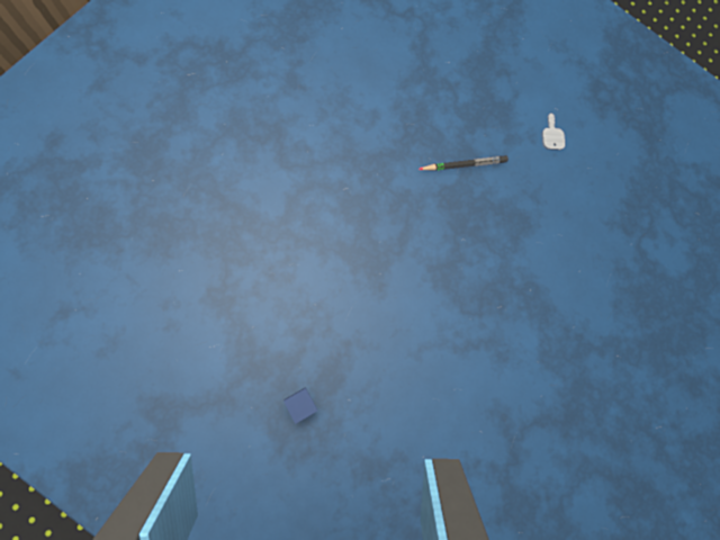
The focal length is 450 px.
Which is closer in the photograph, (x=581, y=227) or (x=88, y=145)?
(x=88, y=145)

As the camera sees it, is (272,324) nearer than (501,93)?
Yes

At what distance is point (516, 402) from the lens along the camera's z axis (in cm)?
46.9

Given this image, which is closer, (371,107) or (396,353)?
(396,353)

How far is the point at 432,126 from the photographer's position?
0.524 metres

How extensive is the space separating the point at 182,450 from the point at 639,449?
0.464 metres

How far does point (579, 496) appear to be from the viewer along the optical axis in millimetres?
457

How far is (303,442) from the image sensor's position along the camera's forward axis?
434mm

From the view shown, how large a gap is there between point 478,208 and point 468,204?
0.013 metres

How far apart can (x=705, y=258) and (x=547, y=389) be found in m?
0.262

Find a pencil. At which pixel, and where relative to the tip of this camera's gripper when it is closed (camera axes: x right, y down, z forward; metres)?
(467,163), offset (0.137, -0.186, 0.376)

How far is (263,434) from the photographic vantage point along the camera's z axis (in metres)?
0.431

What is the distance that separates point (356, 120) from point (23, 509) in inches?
41.96

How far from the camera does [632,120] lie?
0.562 metres

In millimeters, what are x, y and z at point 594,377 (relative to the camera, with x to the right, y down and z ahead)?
(253, 116, 486)

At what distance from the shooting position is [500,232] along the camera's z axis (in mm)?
507

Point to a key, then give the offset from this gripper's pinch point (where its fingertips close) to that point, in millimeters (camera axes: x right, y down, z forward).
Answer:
[552, 136], offset (246, -225, 402)

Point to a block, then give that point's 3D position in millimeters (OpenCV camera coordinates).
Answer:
(300, 405), at (-55, 126, 418)

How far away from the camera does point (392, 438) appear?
0.445m

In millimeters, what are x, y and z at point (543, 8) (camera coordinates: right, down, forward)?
(237, -337, 581)
